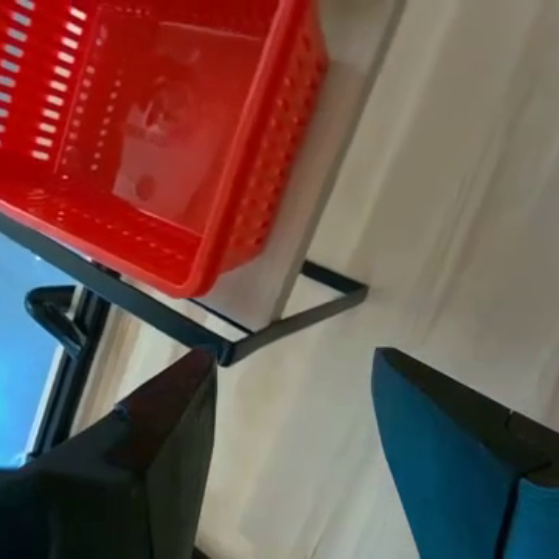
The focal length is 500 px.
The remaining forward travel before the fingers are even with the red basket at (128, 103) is 0.162 m.
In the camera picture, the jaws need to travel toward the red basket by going up.
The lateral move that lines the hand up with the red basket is 0.074 m to the left.
